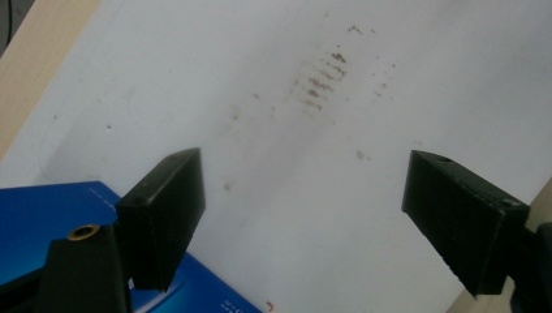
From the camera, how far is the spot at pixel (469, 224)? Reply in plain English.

Measured from the camera, the spot at pixel (469, 224) is 73 millimeters away.

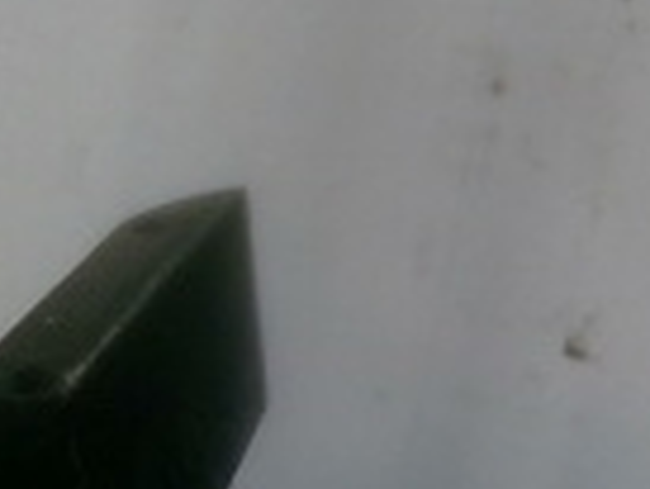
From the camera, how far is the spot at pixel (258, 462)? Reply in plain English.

Measured from the camera, the spot at pixel (258, 462) is 312 millimeters away.

